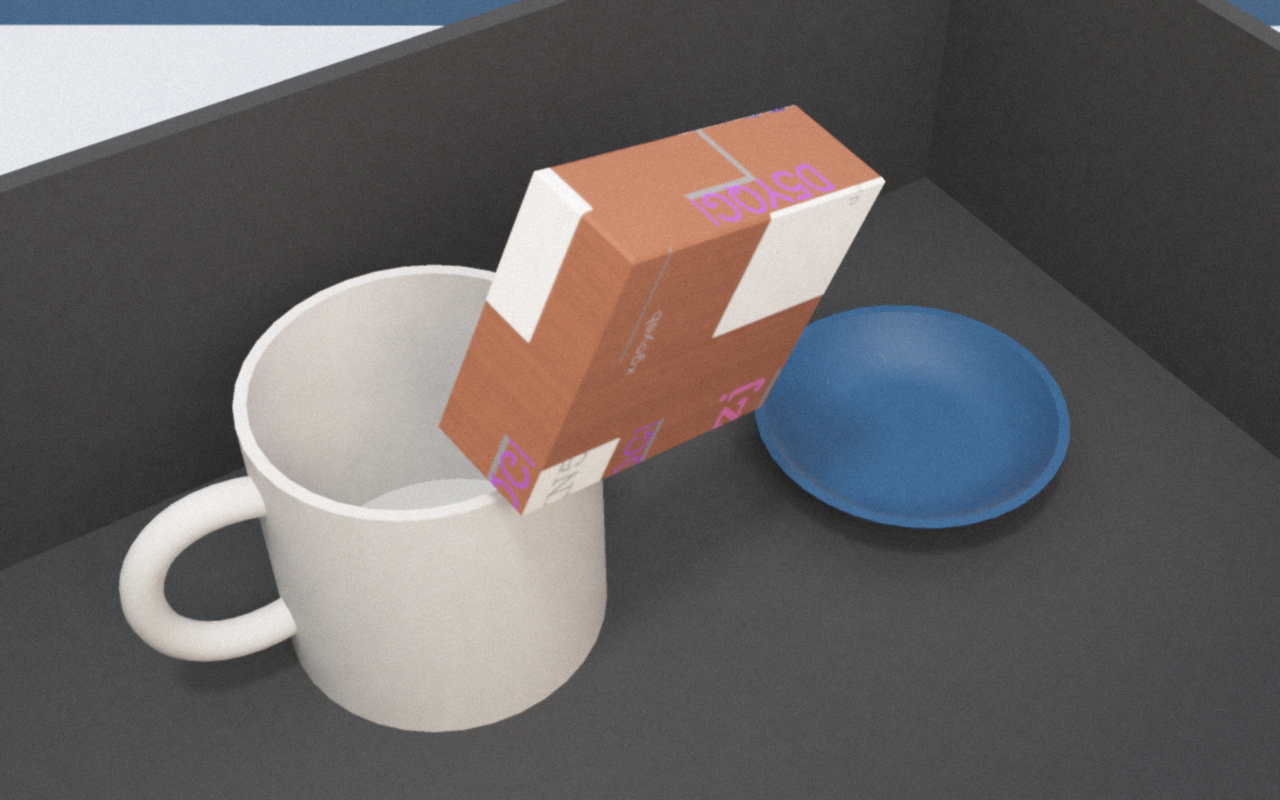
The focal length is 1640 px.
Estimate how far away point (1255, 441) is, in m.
0.483
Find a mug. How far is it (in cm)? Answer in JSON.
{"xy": [377, 578], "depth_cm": 37.1}
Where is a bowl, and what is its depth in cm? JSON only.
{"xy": [915, 418], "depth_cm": 48.5}
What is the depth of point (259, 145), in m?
0.414
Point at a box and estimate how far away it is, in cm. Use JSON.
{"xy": [651, 299], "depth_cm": 31.6}
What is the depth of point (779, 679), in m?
0.424
